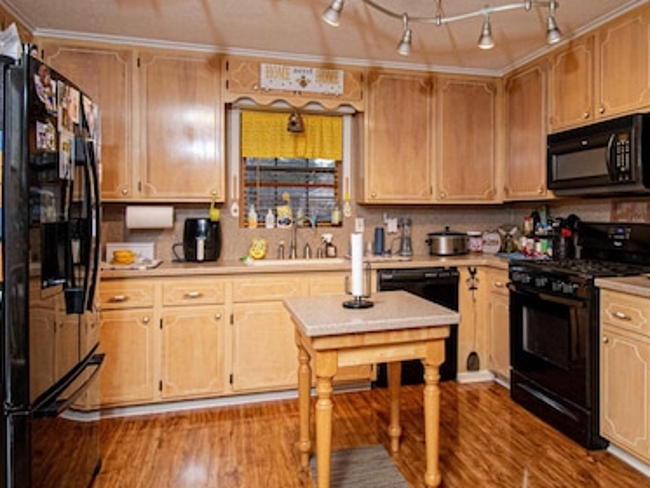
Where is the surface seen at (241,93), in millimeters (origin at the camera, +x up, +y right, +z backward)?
(1090, -587, -3728)

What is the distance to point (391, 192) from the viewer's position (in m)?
3.98

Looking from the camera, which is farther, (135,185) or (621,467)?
(135,185)

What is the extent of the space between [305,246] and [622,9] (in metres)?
2.71

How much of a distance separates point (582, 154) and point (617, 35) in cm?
72

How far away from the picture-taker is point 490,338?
383 cm

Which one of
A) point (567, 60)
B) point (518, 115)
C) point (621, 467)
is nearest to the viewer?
point (621, 467)

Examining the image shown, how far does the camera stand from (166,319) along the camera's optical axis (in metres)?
3.42

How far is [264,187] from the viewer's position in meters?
4.17

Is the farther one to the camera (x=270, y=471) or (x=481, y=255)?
(x=481, y=255)

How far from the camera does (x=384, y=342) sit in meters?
2.12

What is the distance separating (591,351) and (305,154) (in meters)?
2.52

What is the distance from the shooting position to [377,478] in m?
2.50

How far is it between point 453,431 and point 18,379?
2.21 meters

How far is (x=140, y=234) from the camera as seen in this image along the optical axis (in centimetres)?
394

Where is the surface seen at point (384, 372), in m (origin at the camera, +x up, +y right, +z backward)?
(-0.94, 0.45, -3.83)

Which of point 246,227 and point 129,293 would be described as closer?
point 129,293

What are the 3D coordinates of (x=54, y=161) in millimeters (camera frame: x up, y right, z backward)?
(305, -965, -1964)

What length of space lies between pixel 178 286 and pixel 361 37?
2.01 metres

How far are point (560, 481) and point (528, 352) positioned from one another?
0.95 metres

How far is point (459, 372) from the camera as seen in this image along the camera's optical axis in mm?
3862

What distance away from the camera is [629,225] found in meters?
3.08

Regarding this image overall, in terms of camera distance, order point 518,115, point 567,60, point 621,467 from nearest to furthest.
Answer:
point 621,467 < point 567,60 < point 518,115
